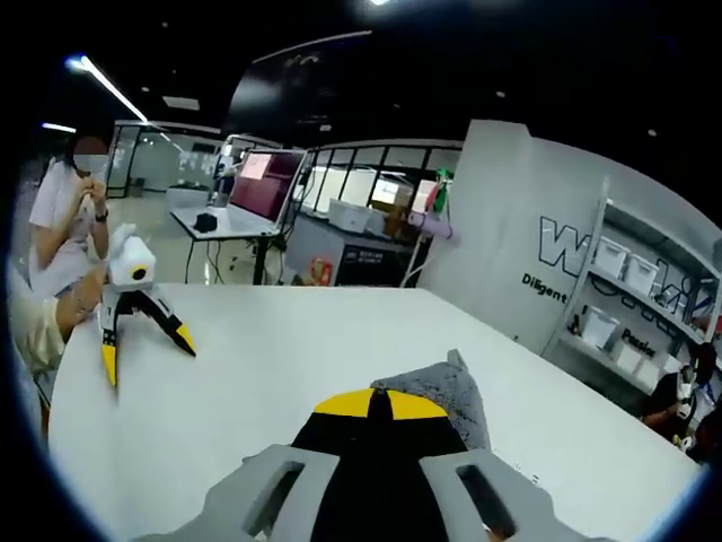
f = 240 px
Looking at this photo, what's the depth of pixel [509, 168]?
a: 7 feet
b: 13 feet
a
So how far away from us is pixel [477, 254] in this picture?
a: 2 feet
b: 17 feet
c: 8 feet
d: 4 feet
c
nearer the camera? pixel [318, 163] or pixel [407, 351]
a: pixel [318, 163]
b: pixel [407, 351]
b
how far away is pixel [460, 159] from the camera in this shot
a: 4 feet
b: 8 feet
b
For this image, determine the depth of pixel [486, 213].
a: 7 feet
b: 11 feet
a
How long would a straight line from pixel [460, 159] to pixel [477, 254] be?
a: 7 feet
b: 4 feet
b
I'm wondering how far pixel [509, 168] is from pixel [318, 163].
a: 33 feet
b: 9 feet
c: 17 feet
c
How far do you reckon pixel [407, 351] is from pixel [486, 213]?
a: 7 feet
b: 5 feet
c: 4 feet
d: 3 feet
a
